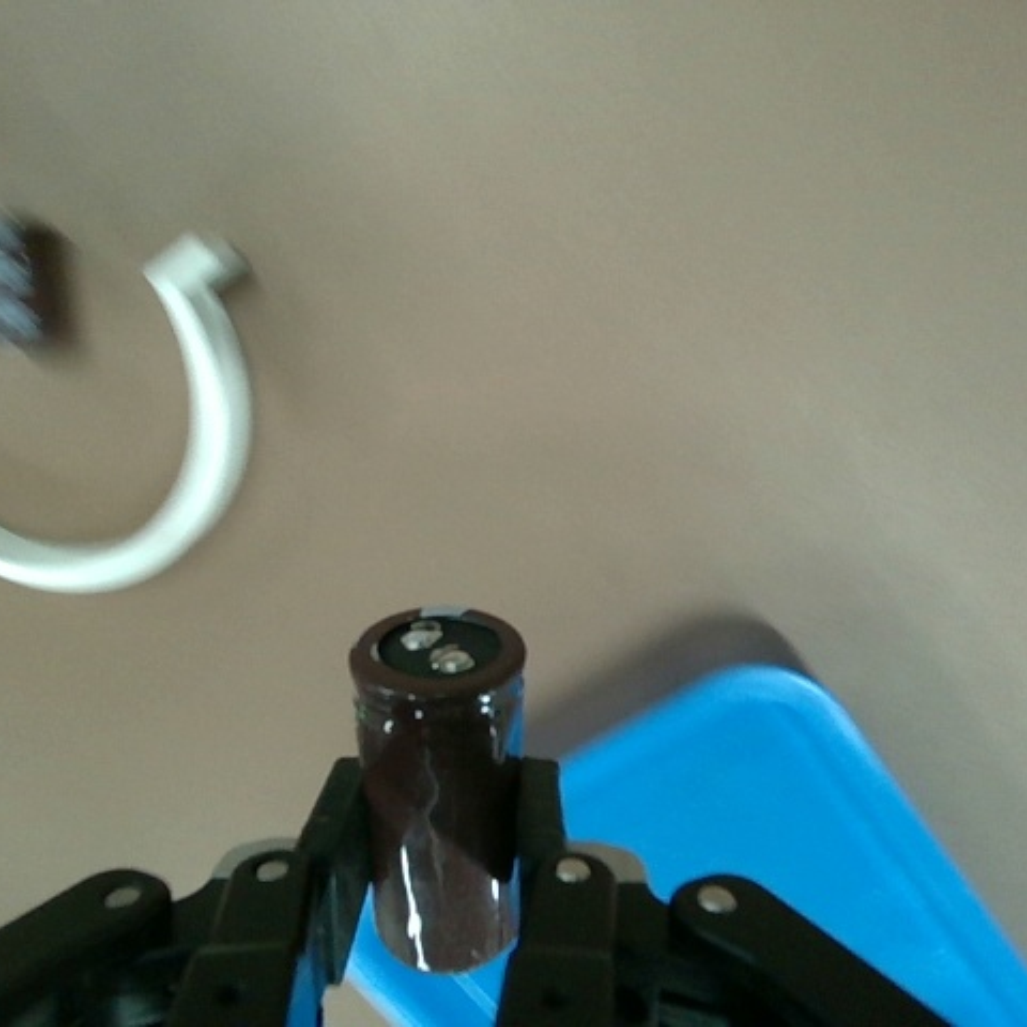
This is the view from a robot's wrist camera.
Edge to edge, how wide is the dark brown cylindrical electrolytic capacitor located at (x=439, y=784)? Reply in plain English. A gripper closing on the dark brown cylindrical electrolytic capacitor located at (x=439, y=784) needs an opening of about 1 inch.
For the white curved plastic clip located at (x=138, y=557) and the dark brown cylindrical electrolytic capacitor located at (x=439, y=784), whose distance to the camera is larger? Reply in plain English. Of the white curved plastic clip located at (x=138, y=557) and the dark brown cylindrical electrolytic capacitor located at (x=439, y=784), the more distant from the viewpoint is the white curved plastic clip.
